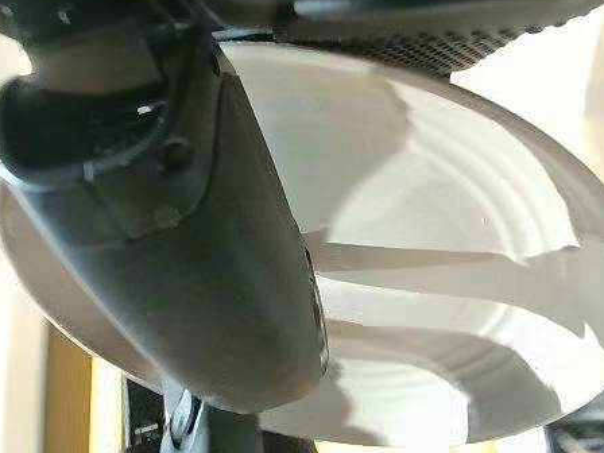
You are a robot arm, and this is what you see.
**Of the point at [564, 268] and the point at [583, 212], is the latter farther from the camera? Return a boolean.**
False

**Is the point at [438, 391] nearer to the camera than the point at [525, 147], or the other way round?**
point at [525, 147]

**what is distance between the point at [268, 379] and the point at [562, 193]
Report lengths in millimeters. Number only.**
82

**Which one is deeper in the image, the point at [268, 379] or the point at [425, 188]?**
point at [425, 188]

